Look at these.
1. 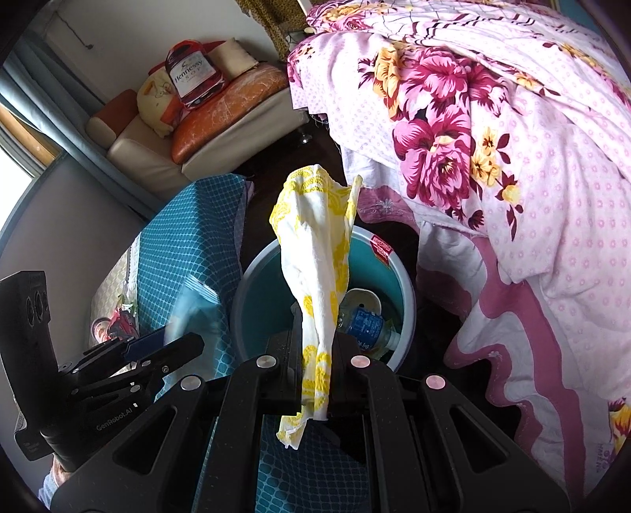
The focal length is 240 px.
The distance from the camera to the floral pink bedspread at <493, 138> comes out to 0.146 meters.
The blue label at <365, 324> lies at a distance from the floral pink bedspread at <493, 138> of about 0.294 meters.
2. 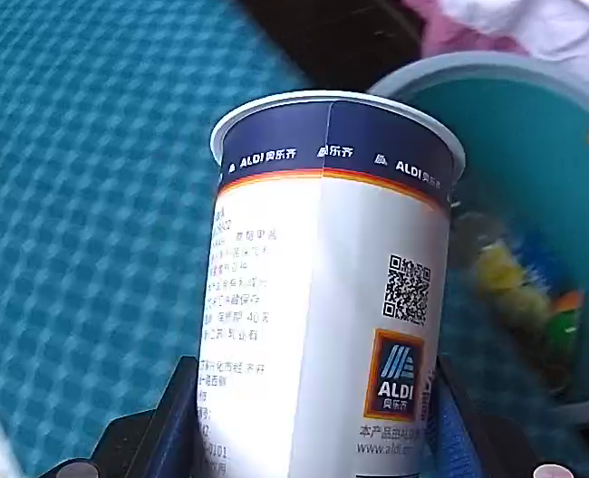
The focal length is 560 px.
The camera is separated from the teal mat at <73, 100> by 0.250 meters.
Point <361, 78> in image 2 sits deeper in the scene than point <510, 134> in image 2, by 0.557 meters.
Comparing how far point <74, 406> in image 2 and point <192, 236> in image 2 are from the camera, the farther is point <192, 236> in image 2.
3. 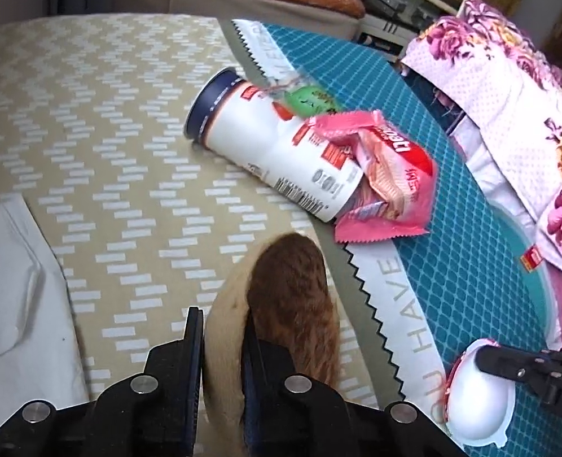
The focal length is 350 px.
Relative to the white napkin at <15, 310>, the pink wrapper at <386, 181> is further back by 0.080 meters.
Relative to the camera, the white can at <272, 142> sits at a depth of 0.199 meters.
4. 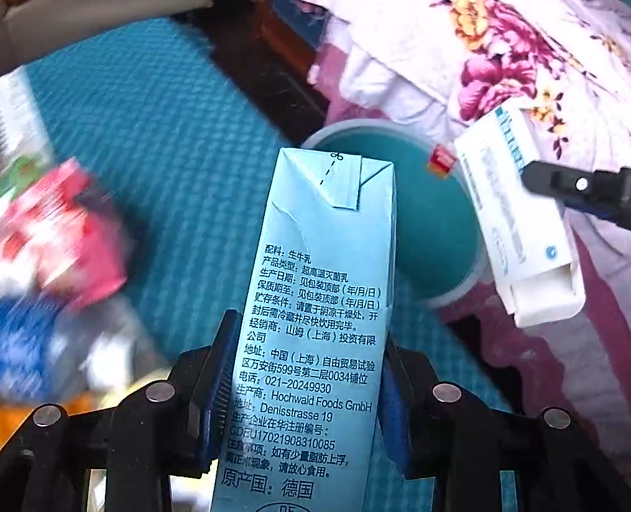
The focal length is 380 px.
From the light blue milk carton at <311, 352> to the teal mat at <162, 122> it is 0.289 meters.
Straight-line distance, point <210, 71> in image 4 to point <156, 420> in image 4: 0.363 meters.
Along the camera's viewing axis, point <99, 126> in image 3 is 0.215 meters out.
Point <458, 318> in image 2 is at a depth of 0.201 meters.
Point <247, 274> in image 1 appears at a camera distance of 0.333 meters.
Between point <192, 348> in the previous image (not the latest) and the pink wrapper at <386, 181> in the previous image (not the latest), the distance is 0.163 meters.
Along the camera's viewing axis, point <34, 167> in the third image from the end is 0.233 meters out.
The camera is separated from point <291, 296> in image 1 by 0.415 meters.
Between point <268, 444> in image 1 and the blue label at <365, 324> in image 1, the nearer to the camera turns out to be point <268, 444> in image 1.
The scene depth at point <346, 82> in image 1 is 0.304 meters.
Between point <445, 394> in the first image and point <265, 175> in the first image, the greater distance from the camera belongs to point <265, 175> in the first image.
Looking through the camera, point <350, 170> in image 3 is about 0.208 meters away.
